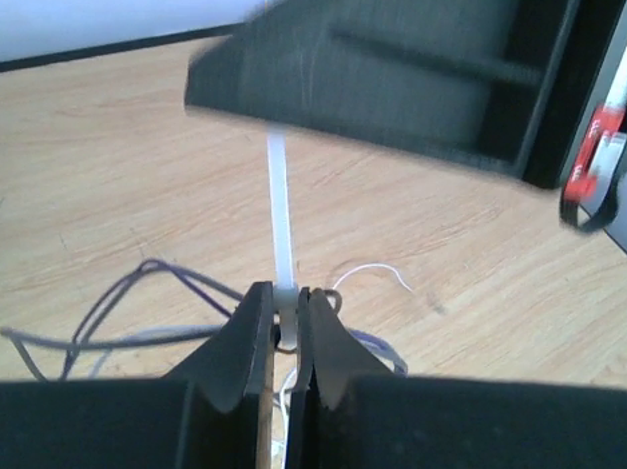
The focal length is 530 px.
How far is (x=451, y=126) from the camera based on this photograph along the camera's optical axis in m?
0.13

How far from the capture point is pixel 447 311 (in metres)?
0.53

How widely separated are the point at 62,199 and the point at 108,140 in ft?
0.28

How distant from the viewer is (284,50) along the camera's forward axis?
0.394 ft

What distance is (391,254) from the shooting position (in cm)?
55.2

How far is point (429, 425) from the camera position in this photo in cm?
3.3

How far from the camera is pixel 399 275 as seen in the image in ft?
1.77

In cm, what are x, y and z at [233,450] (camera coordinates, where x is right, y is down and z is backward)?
(-1.0, 2.6, -6.2)

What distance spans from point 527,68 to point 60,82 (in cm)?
53.3

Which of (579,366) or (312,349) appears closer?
(312,349)

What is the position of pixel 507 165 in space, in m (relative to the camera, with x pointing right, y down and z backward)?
(0.046, -0.016, -0.127)

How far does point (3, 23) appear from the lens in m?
0.52

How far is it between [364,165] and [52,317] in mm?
369

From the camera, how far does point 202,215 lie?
1.647ft

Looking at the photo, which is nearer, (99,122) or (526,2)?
(526,2)

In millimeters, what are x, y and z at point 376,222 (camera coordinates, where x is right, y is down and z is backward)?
(67, -13, -569)

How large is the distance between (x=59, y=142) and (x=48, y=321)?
188 millimetres

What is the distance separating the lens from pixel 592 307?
1.983 ft

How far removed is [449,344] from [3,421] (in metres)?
0.51

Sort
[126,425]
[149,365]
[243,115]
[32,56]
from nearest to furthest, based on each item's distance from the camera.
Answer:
[126,425]
[243,115]
[149,365]
[32,56]

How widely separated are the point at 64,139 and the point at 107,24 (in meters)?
0.18

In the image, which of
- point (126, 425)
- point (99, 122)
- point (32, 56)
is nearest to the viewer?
point (126, 425)

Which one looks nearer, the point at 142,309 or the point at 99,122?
the point at 142,309
